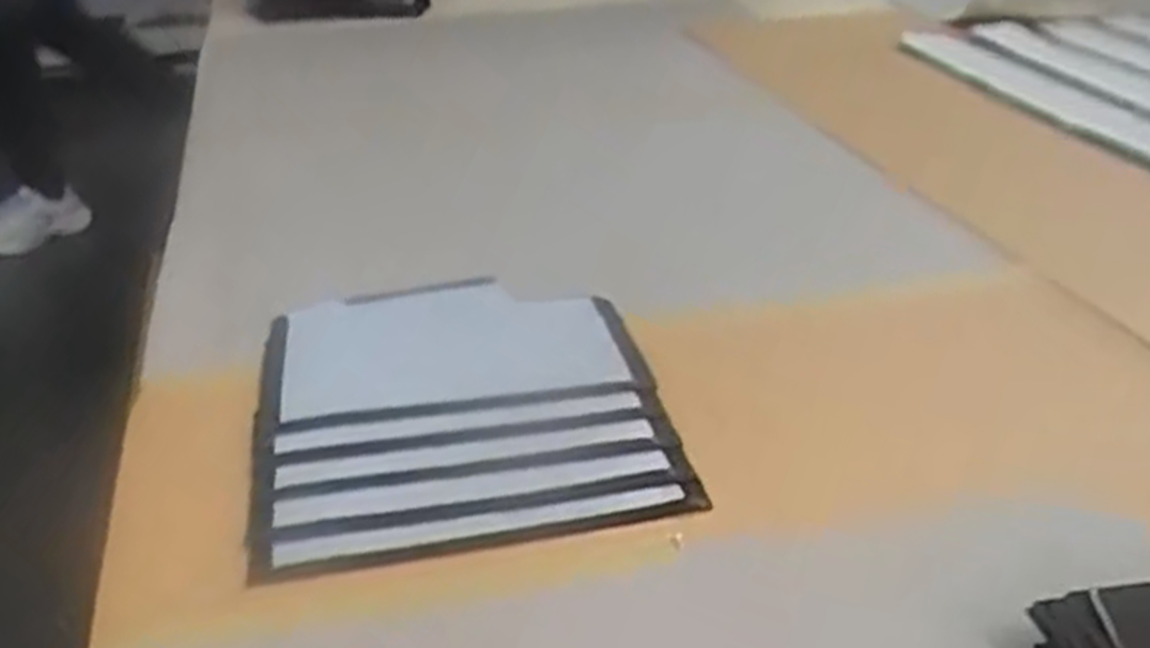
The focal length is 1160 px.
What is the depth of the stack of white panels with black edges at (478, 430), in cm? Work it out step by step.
Opposite edges: (246, 575), (710, 496)
True size ≈ 21.1 cm
Size in pixels = √((710 - 246)² + (575 - 496)²) = 471 px
Distance = focal length · true size / size in pixels = 1160 · 21.1 / 471 = 52.0 cm
